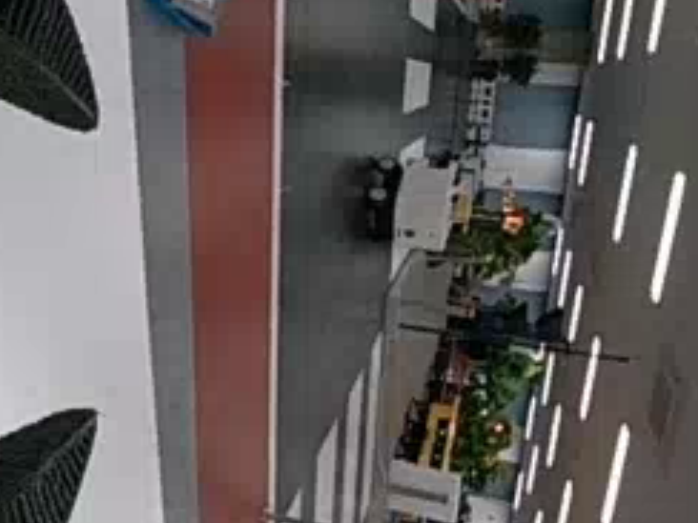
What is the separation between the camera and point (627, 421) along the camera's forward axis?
6684 millimetres

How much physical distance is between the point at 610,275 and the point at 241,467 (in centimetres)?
676.8

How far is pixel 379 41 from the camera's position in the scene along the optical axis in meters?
5.023

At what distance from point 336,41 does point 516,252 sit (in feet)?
19.271

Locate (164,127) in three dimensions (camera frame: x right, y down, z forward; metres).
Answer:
(-0.602, -0.438, 2.007)

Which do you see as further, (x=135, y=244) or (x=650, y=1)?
(x=650, y=1)

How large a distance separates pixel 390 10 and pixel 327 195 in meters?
2.139

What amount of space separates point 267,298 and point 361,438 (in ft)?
11.352

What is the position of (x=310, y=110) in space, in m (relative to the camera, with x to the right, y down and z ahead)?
(-0.221, -0.857, 3.511)

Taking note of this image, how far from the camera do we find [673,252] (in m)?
5.804

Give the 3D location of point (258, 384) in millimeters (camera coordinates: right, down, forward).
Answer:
(-475, 646, 3238)

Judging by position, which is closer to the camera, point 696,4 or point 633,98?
point 696,4

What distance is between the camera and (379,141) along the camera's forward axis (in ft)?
18.062

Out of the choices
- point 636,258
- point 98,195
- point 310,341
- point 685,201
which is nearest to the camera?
point 98,195

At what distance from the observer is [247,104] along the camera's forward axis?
104.40 inches

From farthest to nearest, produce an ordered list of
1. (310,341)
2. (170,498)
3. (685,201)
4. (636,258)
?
(636,258)
(685,201)
(310,341)
(170,498)

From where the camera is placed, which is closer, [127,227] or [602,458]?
[127,227]

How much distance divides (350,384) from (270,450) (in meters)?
2.010

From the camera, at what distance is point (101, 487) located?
0.444 m

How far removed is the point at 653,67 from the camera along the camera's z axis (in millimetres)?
7438

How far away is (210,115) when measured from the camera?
2.328 meters

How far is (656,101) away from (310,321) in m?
5.359

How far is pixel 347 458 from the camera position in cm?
565.6
